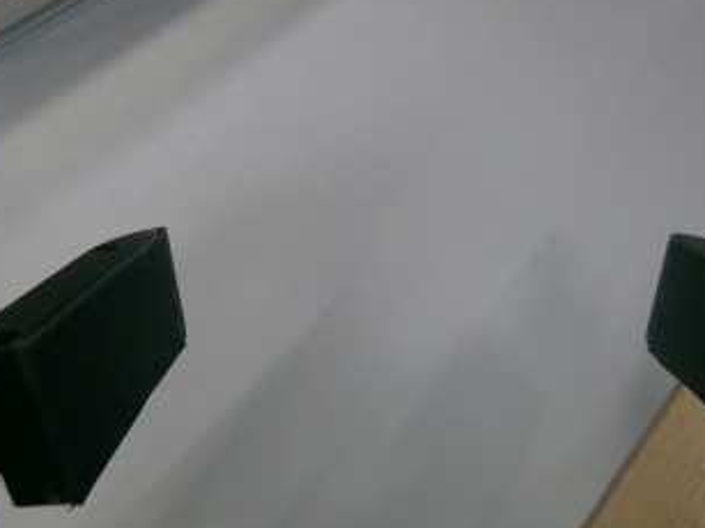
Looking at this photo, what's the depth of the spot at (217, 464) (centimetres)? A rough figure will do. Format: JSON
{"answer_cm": 12}
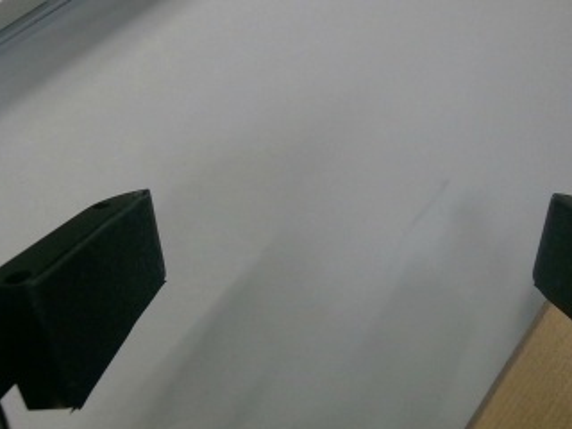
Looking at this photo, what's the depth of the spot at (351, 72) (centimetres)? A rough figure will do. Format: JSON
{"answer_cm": 16}
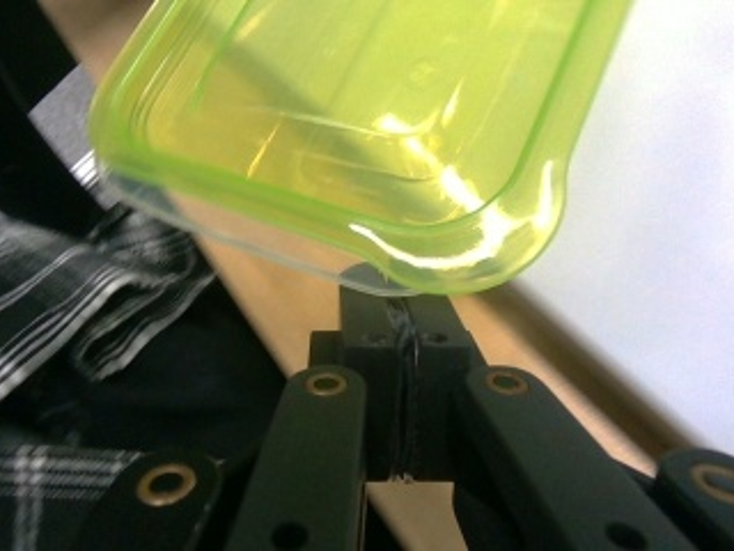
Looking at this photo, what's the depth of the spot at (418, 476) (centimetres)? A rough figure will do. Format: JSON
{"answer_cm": 8}
